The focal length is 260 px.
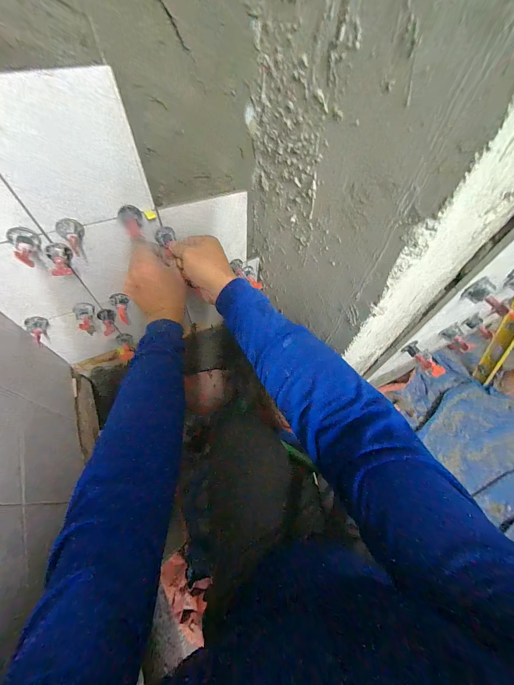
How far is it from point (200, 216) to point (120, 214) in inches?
4.80

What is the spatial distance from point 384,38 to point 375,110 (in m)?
0.040

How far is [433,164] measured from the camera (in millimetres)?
185

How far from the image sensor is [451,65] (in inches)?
6.22

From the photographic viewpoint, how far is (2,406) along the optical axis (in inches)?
13.45

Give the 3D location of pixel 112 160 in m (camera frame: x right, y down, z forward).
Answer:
(-0.178, -0.224, 0.314)

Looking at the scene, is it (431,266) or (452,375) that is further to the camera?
(452,375)

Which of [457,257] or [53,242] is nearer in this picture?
[457,257]

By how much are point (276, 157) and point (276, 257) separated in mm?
158

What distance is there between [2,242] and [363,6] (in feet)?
1.467

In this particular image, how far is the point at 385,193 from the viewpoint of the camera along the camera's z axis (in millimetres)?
228

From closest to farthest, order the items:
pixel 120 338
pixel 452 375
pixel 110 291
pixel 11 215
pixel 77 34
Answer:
pixel 77 34
pixel 11 215
pixel 110 291
pixel 120 338
pixel 452 375

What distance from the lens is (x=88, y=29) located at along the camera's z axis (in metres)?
0.245

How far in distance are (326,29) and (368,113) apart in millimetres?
90

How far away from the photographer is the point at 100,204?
348 mm

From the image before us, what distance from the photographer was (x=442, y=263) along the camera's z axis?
270 millimetres

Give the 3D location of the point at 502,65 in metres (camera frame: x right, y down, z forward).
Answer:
(0.133, -0.150, 0.139)

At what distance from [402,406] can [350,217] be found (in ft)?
2.959

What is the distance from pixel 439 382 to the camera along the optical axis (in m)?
1.010

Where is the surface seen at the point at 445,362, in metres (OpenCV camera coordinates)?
(0.792, 0.086, 1.072)

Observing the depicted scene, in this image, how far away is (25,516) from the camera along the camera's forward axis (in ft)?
1.013

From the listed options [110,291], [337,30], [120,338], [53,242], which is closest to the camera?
[337,30]

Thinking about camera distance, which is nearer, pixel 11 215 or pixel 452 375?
pixel 11 215
